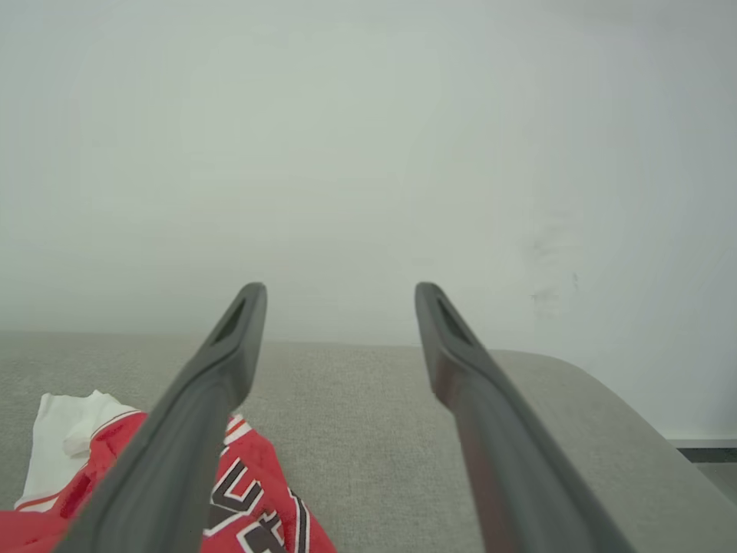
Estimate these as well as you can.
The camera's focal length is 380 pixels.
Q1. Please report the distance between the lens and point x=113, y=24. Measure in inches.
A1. 21 in or so.

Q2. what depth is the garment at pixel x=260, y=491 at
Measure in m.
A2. About 0.22 m.

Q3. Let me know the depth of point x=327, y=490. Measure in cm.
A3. Estimated at 28 cm.

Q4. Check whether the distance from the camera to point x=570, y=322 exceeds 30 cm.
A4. yes

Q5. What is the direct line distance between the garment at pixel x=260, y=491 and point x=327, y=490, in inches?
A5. Around 3 in, point to point.

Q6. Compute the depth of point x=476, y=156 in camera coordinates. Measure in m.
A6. 0.61 m.

